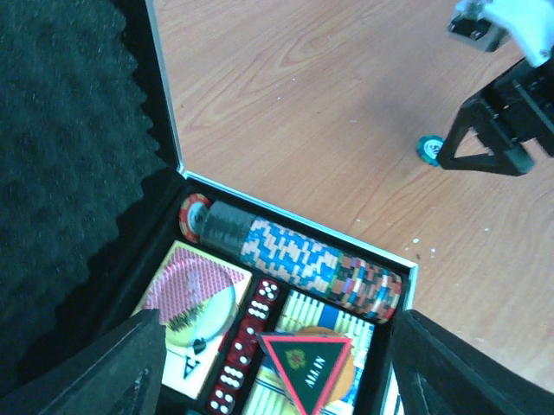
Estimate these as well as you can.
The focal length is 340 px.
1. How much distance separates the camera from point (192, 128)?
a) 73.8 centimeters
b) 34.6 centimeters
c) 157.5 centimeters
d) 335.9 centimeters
b
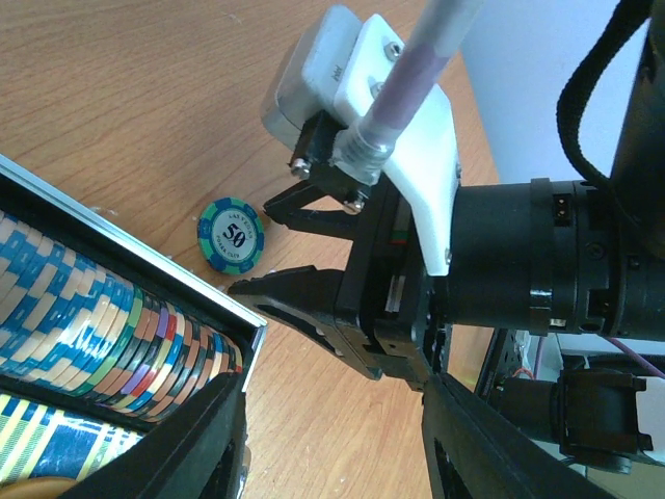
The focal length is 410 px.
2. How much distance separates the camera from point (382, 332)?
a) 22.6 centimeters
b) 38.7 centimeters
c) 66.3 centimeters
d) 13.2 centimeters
d
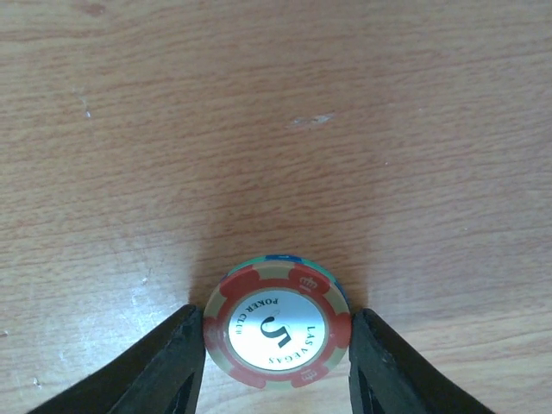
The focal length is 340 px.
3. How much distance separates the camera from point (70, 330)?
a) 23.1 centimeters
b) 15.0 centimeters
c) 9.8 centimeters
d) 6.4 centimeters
c
